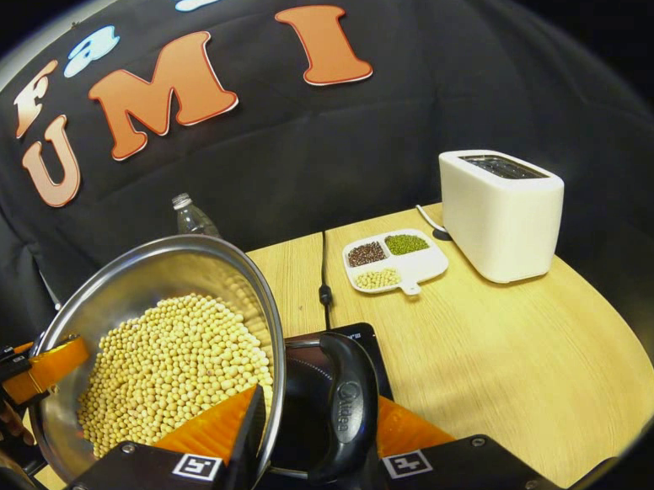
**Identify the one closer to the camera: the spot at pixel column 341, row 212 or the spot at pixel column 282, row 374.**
spot at pixel column 282, row 374

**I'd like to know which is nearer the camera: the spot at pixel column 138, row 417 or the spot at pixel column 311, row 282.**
spot at pixel column 138, row 417

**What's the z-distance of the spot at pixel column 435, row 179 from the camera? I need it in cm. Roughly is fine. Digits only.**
66

